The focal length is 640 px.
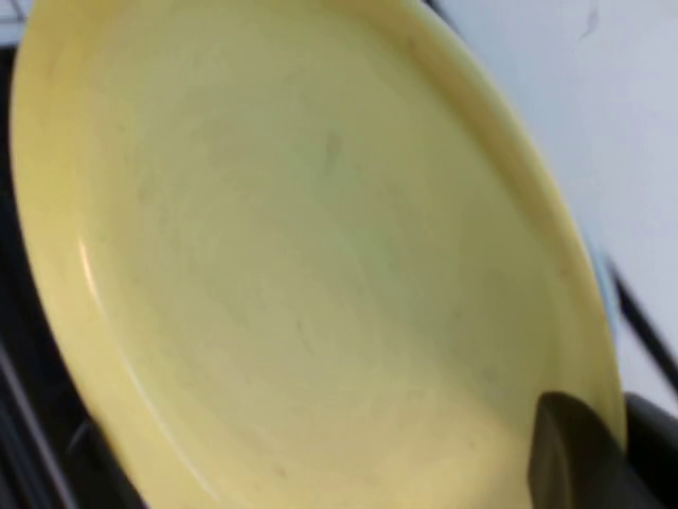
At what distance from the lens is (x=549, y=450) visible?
0.338 ft

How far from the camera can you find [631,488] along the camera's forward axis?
0.269 ft

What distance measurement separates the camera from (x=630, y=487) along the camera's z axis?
82 mm

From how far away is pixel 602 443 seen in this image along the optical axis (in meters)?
0.09

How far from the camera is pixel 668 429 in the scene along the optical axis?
9.7 cm

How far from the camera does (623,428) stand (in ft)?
0.34

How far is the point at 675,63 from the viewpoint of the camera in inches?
12.17
